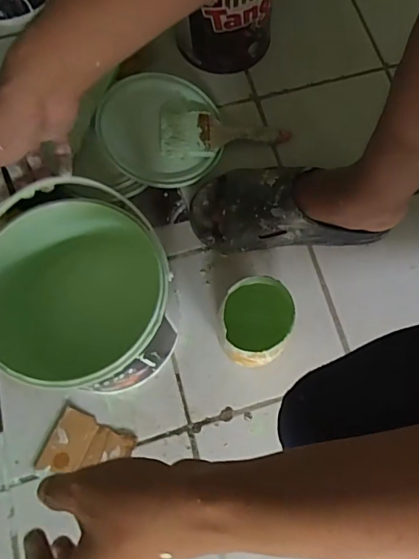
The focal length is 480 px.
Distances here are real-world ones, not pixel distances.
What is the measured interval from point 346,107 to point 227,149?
19.7 centimetres

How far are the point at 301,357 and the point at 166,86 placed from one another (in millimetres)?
429

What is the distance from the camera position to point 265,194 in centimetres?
58.9

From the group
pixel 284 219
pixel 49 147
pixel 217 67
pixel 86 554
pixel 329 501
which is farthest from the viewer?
pixel 217 67

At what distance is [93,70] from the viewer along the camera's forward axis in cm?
34.8

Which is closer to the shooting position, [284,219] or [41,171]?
[41,171]

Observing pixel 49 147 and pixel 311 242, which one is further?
pixel 311 242

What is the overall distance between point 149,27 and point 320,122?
43.0 centimetres

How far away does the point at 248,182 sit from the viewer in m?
0.606

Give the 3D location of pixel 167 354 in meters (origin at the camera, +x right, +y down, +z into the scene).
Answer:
(-0.049, 0.092, 0.616)

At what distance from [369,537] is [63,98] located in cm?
34.7

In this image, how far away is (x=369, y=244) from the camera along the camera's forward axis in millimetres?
637

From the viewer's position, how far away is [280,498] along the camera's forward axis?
0.817 feet

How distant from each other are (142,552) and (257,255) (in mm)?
433

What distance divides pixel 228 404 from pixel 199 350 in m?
0.075

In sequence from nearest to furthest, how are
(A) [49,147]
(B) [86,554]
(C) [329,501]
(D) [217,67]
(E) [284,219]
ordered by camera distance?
(C) [329,501], (B) [86,554], (A) [49,147], (E) [284,219], (D) [217,67]

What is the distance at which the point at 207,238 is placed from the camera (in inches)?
24.82

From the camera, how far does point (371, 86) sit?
695mm

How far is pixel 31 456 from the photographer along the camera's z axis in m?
0.597

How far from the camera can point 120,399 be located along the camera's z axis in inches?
23.84

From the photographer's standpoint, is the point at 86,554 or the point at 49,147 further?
the point at 49,147

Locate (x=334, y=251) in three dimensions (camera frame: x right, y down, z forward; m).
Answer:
(0.175, -0.041, 0.643)

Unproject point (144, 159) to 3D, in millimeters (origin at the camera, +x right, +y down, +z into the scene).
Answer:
(-85, -167, 658)
